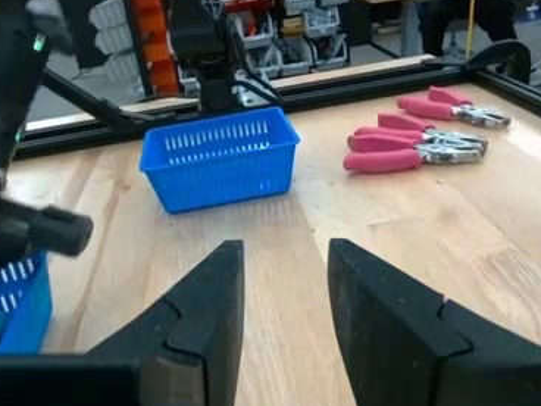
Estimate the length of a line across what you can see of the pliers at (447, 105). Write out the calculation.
True size ≈ 12.3 cm
Edge pixels: (401, 98), (504, 114)
Apparent size = √((504 − 401)² + (114 − 98)²) = 104 px
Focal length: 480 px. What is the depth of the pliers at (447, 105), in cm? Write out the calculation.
Distance from the camera = focal length × true size / apparent size = 480 × 12.3 / 104 = 56.8 cm
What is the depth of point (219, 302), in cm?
7.3
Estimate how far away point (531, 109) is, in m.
0.56
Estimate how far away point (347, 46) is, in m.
2.21
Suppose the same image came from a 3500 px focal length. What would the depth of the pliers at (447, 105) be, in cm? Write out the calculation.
Distance from the camera = focal length × true size / apparent size = 3500 × 12.3 / 104 = 413.9 cm
